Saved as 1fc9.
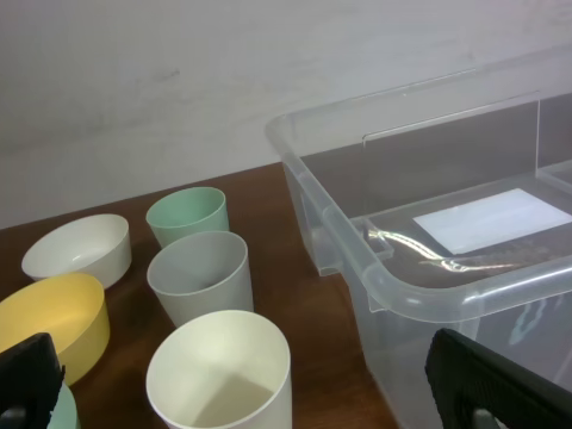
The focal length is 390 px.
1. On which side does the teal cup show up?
left
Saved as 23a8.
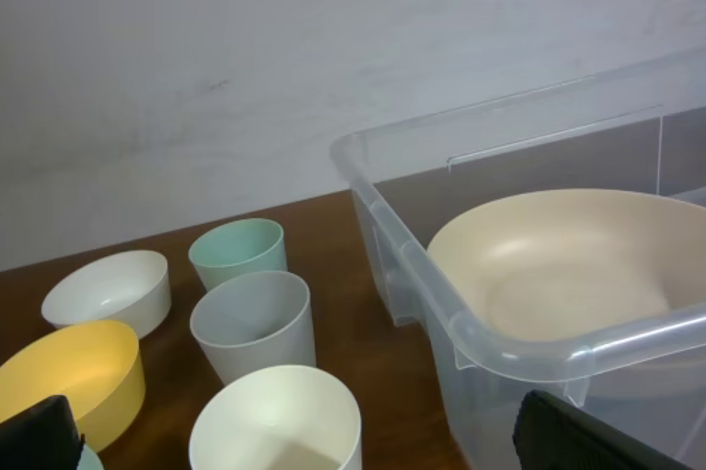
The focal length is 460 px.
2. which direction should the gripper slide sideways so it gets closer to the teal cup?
left
